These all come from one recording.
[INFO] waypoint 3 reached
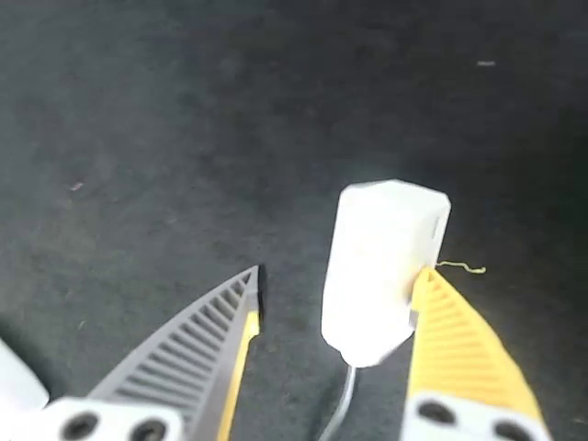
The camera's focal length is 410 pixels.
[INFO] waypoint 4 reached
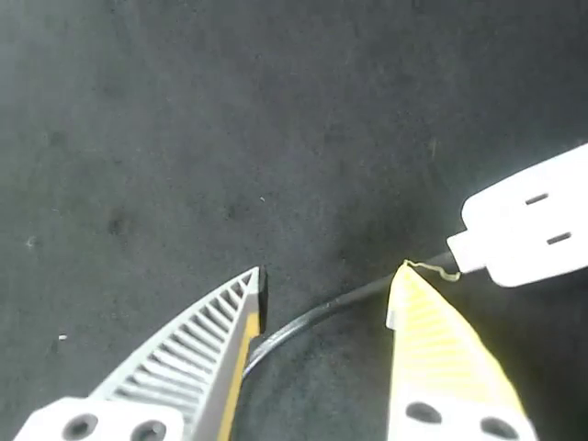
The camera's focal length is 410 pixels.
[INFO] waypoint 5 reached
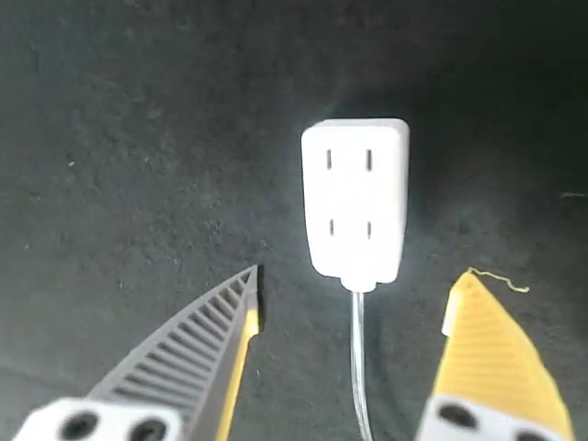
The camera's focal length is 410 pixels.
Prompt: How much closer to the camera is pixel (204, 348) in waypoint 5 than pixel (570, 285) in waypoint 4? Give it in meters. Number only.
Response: 0.036

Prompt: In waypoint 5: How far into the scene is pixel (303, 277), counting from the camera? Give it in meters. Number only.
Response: 0.198

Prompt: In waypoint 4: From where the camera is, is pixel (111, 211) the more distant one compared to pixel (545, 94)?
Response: Yes.

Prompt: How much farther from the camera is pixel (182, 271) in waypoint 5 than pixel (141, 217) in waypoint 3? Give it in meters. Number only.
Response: 0.049

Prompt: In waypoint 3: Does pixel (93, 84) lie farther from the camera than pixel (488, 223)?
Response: Yes.

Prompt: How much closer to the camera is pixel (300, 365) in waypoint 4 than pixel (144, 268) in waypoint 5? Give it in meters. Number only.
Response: 0.082

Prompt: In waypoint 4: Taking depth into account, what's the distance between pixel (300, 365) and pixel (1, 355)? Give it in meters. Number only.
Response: 0.217

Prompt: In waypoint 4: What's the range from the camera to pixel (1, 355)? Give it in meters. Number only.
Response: 0.269

